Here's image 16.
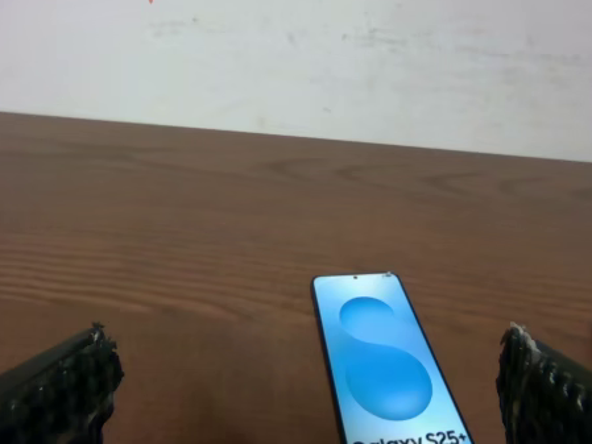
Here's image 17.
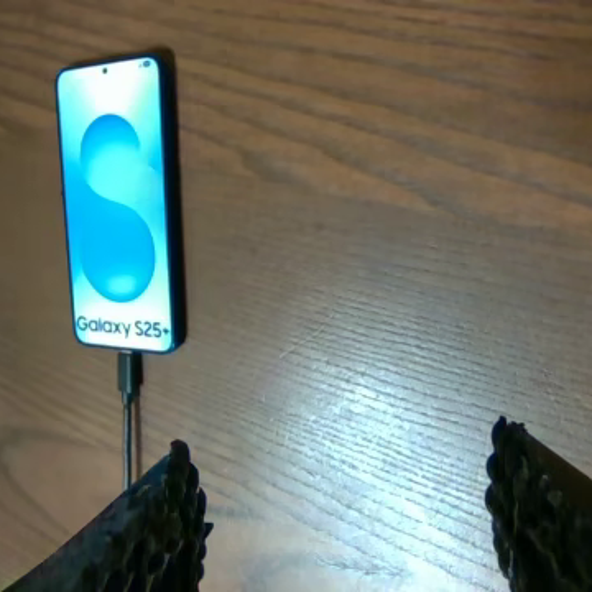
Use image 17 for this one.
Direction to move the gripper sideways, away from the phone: right.
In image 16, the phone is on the right.
